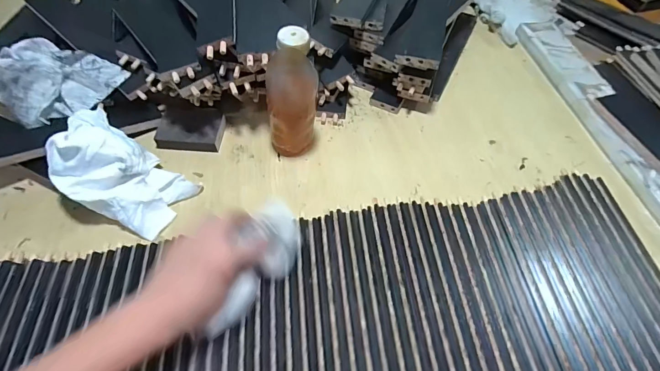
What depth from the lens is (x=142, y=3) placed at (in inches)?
24.44

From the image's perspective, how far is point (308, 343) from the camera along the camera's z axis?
39.0 cm

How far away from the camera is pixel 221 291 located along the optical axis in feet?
1.20

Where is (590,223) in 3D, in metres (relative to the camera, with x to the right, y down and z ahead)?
(0.344, 0.050, 0.481)

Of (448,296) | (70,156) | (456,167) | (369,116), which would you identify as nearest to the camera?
(448,296)

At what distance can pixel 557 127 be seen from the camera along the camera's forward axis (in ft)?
2.10

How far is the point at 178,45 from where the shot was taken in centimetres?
55.8

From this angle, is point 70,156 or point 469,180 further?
point 469,180

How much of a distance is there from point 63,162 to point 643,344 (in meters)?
0.72

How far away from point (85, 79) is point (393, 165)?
0.51 meters

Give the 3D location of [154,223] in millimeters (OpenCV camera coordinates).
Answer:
(-247, 54, 515)

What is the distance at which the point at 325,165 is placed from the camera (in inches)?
23.18

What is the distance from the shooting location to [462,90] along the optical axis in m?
0.70

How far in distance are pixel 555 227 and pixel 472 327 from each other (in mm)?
187

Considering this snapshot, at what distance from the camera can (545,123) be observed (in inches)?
25.43

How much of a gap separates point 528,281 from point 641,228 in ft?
0.83

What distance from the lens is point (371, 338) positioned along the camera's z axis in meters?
0.40

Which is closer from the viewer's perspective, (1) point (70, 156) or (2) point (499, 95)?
(1) point (70, 156)

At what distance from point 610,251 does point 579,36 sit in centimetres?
59.6

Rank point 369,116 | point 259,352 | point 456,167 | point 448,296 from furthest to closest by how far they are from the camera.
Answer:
point 369,116
point 456,167
point 448,296
point 259,352

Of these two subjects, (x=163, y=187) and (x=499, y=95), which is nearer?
(x=163, y=187)

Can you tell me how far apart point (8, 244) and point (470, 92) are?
0.77m

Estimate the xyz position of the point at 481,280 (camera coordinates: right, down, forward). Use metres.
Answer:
(0.182, 0.114, 0.437)
